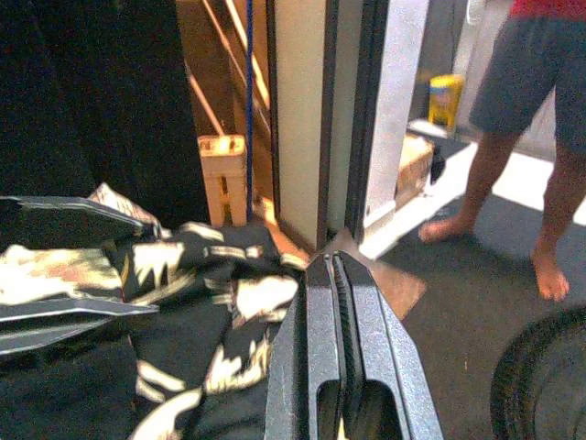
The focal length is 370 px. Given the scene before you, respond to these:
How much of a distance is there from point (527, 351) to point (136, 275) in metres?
0.448

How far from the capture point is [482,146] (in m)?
1.086

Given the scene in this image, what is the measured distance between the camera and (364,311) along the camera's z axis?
0.263 feet

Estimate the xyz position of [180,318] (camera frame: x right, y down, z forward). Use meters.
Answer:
(-0.095, 0.087, 0.312)

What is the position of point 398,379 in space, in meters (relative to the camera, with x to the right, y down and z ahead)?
(0.019, 0.030, 0.067)

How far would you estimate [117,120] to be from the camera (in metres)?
0.395

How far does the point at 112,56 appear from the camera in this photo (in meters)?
0.371

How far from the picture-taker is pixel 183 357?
0.286 metres

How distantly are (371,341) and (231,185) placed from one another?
129.4 cm

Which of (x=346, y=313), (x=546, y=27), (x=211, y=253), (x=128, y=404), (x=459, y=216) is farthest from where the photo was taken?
(x=459, y=216)

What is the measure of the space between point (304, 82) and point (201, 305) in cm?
80.4

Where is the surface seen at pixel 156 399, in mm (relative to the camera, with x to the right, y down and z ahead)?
(-98, 131, 263)

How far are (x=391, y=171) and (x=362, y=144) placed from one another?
18.5 centimetres

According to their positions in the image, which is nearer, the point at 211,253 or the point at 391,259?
the point at 211,253

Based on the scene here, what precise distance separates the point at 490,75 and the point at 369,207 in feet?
1.600

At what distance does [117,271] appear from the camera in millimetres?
326

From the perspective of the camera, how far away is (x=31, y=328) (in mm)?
127

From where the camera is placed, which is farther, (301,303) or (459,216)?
(459,216)

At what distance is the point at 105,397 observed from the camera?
0.254m

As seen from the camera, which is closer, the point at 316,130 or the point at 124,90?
the point at 124,90

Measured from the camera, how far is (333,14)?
87.8 cm

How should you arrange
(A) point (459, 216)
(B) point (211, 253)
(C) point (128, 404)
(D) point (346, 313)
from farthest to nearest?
1. (A) point (459, 216)
2. (B) point (211, 253)
3. (C) point (128, 404)
4. (D) point (346, 313)

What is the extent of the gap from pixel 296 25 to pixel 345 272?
3.297 feet
